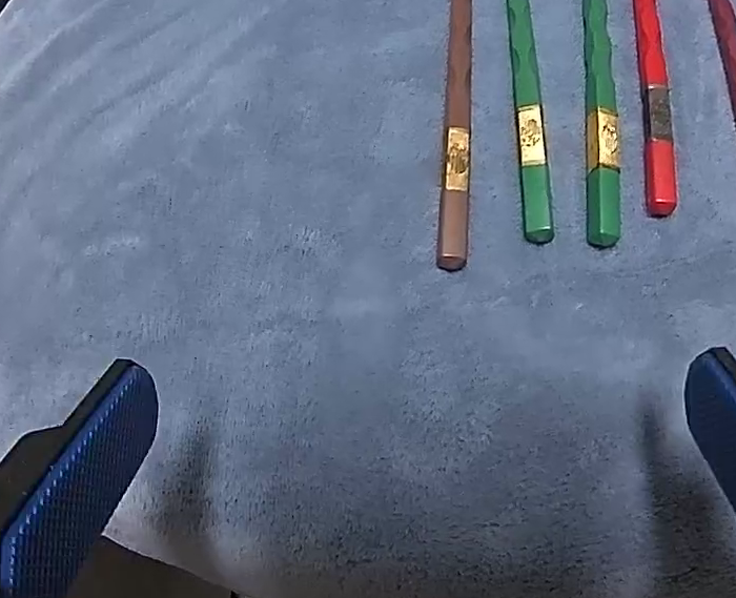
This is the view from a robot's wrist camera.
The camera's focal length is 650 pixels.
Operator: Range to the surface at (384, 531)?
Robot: about 142 millimeters
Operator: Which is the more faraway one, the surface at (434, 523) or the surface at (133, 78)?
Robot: the surface at (133, 78)
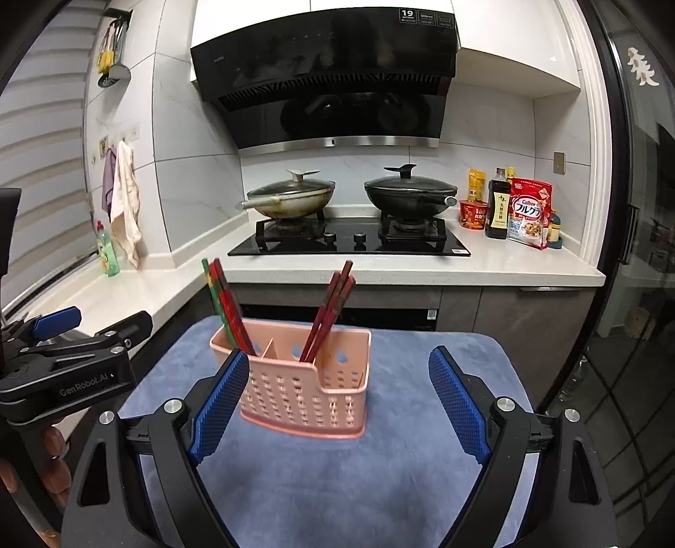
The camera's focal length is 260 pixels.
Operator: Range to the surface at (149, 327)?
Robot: about 140 millimeters
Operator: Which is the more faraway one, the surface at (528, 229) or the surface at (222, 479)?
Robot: the surface at (528, 229)
